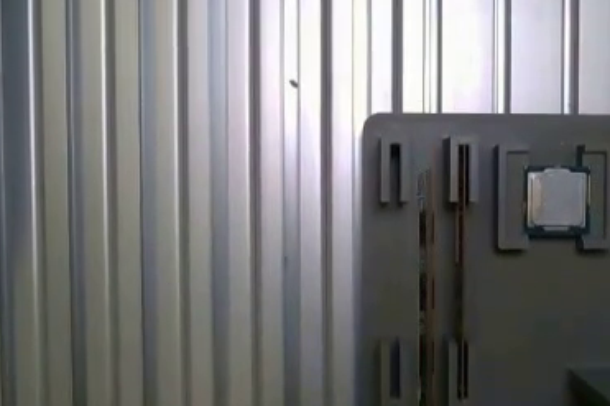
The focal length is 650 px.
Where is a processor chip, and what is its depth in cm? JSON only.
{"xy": [558, 189], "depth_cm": 34.9}
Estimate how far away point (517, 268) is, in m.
0.36
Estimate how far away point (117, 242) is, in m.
0.36
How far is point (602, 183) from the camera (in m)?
0.35
